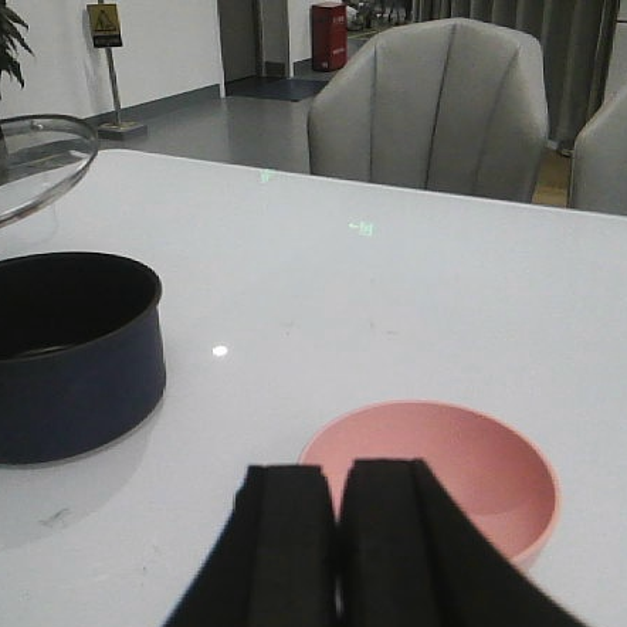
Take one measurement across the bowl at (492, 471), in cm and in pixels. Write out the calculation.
Real span ≈ 13.2 cm
Edge pixels: (318, 433), (558, 507)
Apparent span = √((558 - 318)² + (507 - 433)²) = 251 px
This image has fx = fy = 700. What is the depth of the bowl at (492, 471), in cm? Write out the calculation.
Depth = focal length · real span / apparent span = 700 · 13.2 / 251 = 36.8 cm
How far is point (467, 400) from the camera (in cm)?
52.7
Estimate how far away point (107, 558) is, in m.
0.395
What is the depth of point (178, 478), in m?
0.451
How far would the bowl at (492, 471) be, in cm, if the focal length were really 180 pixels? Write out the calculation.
Depth = focal length · real span / apparent span = 180 · 13.2 / 251 = 9.5 cm
